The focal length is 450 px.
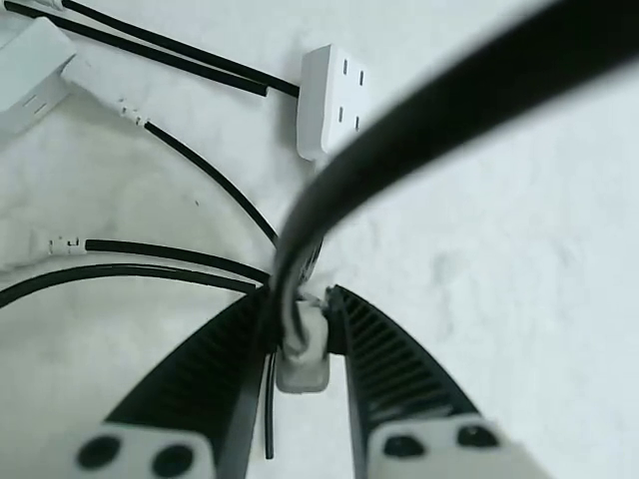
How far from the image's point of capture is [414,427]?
0.265 feet

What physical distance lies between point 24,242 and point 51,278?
0.78 inches

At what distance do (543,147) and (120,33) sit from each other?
0.712 ft

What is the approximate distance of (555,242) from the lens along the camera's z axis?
0.728ft

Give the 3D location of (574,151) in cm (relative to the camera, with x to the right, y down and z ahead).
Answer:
(12.4, -4.5, 22.7)

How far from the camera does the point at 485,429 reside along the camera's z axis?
79 millimetres

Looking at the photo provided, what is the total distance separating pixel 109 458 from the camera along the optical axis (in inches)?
2.80

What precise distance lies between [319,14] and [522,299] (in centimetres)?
17.4

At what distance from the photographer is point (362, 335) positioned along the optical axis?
0.371 feet

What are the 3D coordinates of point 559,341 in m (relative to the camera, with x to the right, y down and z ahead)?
(0.111, 0.049, 0.217)

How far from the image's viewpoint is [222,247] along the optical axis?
21.4 centimetres

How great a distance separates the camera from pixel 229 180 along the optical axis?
218mm

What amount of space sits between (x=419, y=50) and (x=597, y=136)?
10.0 cm

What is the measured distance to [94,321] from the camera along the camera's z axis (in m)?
0.208

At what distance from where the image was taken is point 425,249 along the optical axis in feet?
0.717

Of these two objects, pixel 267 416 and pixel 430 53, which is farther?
pixel 430 53

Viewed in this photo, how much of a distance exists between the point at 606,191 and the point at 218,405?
8.64 inches

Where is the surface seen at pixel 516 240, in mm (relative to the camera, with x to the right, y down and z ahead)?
(92, 0, 221)

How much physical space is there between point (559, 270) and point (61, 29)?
0.888 ft
